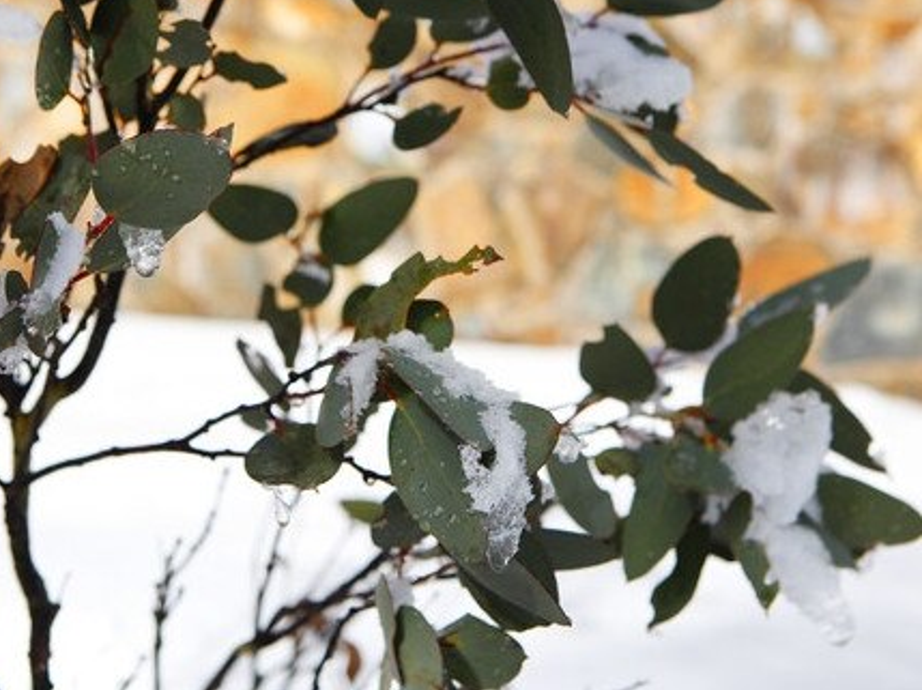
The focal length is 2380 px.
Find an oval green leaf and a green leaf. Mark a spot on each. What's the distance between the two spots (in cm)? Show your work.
Oval green leaf: at (529, 24), depth ≈ 72.5 cm
Green leaf: at (433, 480), depth ≈ 66.4 cm
Gap across the image ≈ 13.9 cm
Depth gap = 72.5 − 66.4 = 6.1 cm
Straight-line distance = √(gap across the image² + depth gap²) = √(13.9² + 6.1²) = 15.2 cm
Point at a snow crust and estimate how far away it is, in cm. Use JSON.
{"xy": [789, 495], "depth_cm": 81.9}
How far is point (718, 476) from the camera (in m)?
0.81
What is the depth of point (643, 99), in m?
0.84
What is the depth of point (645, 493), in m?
0.81
